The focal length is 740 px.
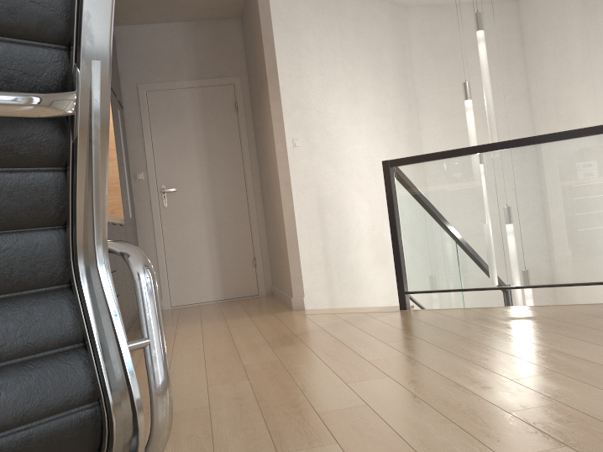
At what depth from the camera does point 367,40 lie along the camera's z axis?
6.78 metres

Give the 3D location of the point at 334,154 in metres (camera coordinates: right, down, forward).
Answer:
(0.28, -0.60, 6.17)

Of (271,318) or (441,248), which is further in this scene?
(271,318)

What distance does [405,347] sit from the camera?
3.60 meters

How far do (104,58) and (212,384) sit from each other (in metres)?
2.74

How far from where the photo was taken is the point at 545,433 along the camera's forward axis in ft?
6.71

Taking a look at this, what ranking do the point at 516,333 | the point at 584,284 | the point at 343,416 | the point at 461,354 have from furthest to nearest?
the point at 584,284 > the point at 516,333 > the point at 461,354 > the point at 343,416

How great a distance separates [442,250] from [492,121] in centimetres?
137

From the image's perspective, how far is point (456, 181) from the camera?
4.66 meters

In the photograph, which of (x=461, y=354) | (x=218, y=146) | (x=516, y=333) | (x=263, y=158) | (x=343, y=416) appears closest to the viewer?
(x=343, y=416)

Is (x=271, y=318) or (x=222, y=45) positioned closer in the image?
(x=271, y=318)

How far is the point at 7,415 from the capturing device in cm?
67

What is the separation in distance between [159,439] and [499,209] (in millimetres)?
3972

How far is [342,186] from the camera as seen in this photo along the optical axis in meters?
6.21

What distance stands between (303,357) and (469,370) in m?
0.99

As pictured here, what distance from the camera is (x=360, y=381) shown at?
2997 mm

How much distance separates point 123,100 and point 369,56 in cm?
234

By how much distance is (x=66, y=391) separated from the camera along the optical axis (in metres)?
0.72

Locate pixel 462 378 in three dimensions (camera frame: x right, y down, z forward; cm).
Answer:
(61, 58, 282)

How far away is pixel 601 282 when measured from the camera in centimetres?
417

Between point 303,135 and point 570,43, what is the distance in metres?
2.78

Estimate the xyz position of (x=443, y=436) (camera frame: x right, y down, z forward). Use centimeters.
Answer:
(41, 60, 214)

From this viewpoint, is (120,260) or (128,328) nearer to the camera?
(120,260)
